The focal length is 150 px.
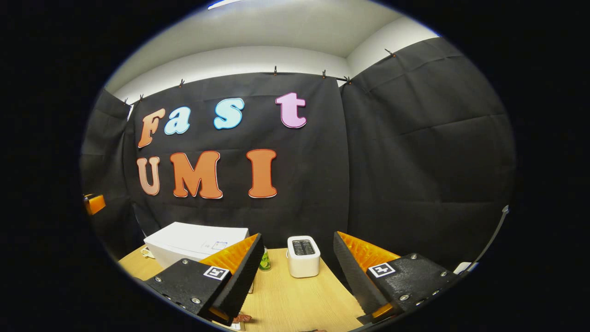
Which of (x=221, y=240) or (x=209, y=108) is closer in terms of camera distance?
(x=221, y=240)

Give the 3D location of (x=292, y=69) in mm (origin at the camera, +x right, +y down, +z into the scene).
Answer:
(-24, -867, 878)

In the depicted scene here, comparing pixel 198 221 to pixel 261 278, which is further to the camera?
pixel 198 221

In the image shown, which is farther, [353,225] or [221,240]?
[353,225]

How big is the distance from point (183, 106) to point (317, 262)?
1.266 metres

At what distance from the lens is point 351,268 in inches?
3.24

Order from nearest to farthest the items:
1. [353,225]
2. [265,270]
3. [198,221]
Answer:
1. [265,270]
2. [198,221]
3. [353,225]

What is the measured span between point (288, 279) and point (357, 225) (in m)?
0.640

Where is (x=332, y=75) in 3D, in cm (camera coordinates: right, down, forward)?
(28.8, -84.9, 92.5)

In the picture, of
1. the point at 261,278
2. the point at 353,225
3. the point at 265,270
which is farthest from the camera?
the point at 353,225

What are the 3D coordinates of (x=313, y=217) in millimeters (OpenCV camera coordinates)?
(109, 344, 879)

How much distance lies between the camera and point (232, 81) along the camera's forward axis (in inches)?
29.90

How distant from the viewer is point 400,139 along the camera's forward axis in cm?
60.2

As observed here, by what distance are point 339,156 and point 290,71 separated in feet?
2.652

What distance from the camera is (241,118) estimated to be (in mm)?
784

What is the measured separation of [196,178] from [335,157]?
86.5cm

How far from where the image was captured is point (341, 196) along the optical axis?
0.910m

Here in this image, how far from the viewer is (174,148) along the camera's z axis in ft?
2.244

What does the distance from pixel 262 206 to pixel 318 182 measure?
37.0cm

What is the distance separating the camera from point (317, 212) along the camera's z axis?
2.892 feet

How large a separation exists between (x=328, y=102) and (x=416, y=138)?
2.112 ft

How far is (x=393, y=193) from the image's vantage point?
2.130 feet

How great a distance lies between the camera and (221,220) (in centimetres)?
76.4
